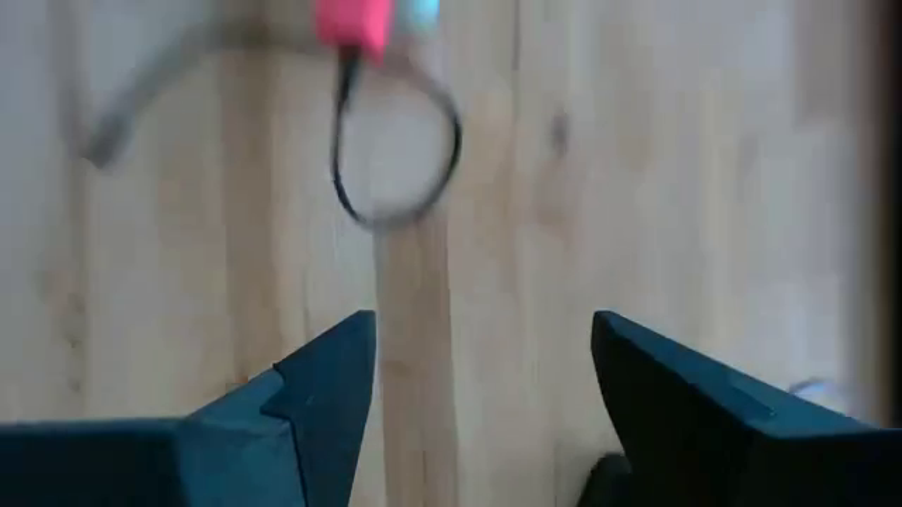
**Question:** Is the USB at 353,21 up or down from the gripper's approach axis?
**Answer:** up

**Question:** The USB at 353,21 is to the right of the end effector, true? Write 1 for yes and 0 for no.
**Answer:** 0

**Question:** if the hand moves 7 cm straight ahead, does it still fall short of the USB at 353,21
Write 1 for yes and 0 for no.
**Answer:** 1

